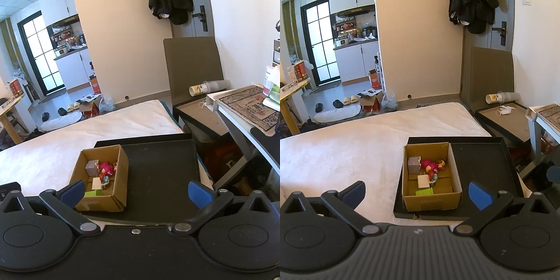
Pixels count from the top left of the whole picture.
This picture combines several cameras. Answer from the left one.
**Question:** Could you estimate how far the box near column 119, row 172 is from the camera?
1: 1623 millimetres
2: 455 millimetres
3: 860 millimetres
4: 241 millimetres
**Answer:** 2: 455 millimetres

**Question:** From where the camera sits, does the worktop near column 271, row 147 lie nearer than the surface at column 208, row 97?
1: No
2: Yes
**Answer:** 2: Yes

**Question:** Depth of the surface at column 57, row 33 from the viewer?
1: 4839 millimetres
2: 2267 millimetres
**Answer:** 2: 2267 millimetres

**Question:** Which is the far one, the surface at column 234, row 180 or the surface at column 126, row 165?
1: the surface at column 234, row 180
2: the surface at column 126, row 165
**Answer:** 1: the surface at column 234, row 180

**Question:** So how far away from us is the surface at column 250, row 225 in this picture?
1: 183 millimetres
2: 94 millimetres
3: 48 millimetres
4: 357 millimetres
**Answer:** 3: 48 millimetres

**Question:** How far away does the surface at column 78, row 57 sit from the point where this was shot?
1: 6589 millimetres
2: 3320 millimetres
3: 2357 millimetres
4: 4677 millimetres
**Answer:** 3: 2357 millimetres

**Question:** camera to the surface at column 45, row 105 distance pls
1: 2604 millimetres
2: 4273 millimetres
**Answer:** 1: 2604 millimetres

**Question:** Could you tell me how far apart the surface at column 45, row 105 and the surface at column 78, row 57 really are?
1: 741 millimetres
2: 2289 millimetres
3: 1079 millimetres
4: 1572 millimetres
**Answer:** 3: 1079 millimetres

